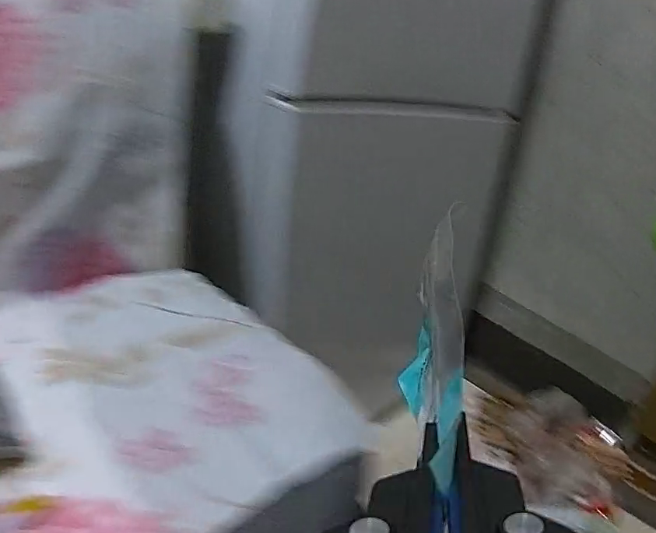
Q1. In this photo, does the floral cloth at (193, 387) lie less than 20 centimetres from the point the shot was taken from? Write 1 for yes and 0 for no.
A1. 0

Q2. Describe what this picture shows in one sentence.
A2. A black gripper holds up a clear and turquoise piece of plastic in a room with a grey fridge, a surface covered by a white cloth with pink flowers, and a pile of litter on the floor by the wall.

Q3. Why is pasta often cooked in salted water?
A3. The salt seasons the pasta as it cooks.

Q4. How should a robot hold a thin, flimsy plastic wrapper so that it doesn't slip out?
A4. Pinch it firmly between the fingertips.

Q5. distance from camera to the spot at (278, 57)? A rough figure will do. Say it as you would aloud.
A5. Fifty-two centimetres.

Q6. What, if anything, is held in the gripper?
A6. The gripper is holding a thin, crumpled piece of clear and turquoise plastic, which looks like a wrapper.

